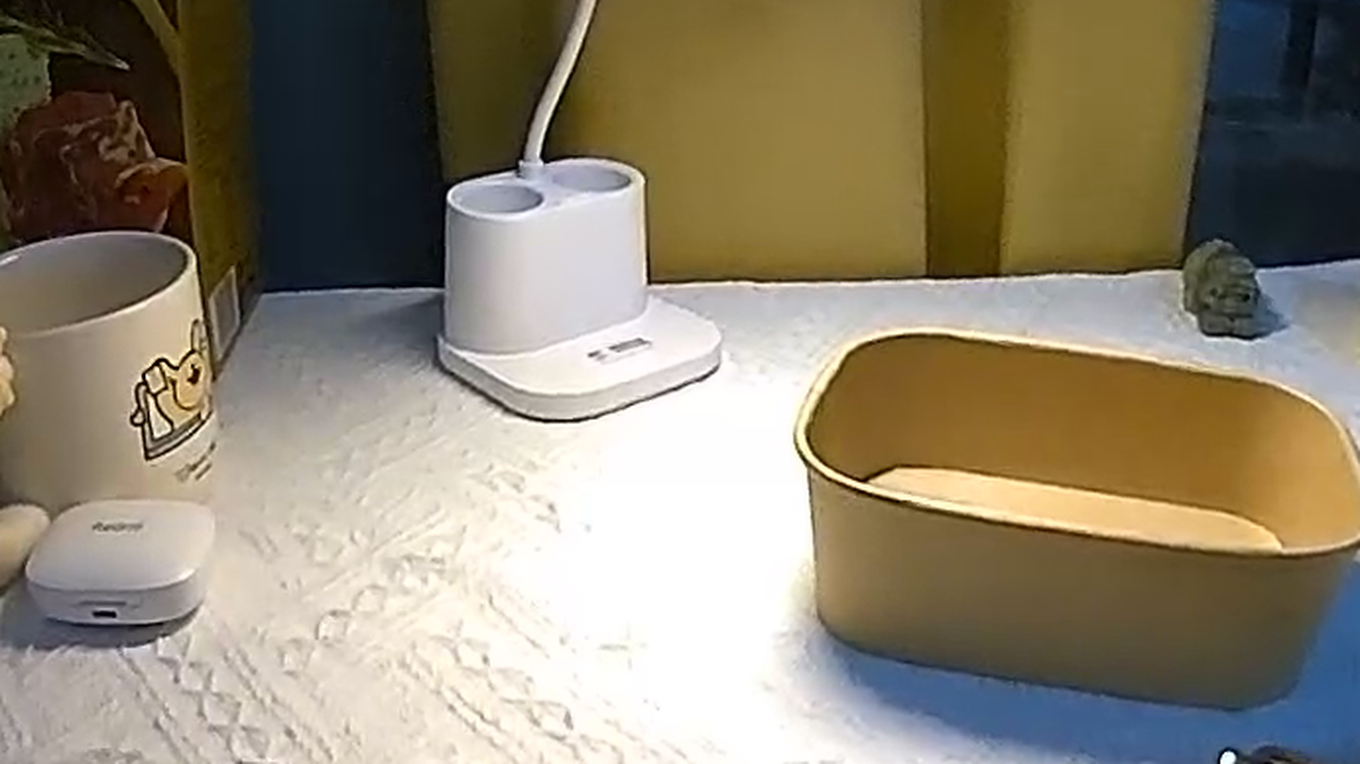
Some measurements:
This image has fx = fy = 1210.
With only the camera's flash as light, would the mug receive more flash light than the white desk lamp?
Yes
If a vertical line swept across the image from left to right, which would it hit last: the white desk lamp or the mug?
The white desk lamp
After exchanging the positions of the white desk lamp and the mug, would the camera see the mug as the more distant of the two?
Yes
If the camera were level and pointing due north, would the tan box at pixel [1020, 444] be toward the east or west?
East
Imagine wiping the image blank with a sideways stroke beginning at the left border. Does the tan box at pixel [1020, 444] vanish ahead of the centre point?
No
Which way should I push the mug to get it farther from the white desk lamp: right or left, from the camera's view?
Left
